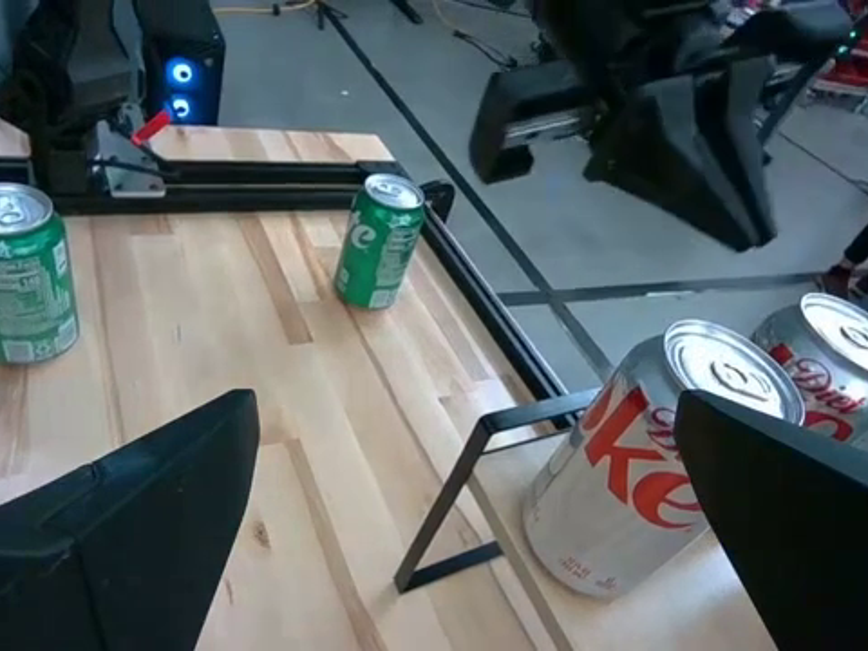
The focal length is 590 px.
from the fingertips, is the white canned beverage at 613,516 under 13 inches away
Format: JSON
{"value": true}
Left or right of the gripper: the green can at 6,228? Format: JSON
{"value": "left"}
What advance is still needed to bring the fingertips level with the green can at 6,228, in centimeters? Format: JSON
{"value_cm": 25.5}
